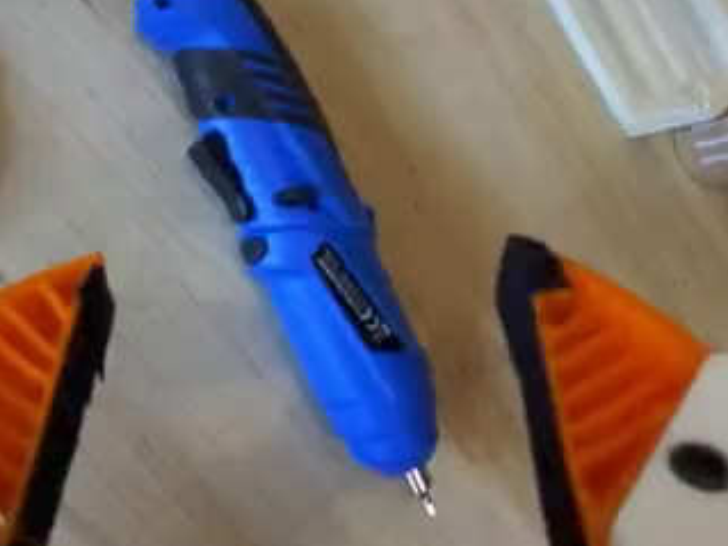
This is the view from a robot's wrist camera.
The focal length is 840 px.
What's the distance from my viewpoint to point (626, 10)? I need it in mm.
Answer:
The depth is 405 millimeters.
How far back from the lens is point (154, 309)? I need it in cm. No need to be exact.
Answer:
It's roughly 31 centimeters from the lens.
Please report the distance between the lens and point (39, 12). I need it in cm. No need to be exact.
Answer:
I'd estimate 30 centimeters.
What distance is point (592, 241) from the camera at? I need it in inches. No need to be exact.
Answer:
It's roughly 17 inches from the lens.
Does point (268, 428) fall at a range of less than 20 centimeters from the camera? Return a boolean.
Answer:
false
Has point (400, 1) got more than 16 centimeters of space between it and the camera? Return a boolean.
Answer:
true
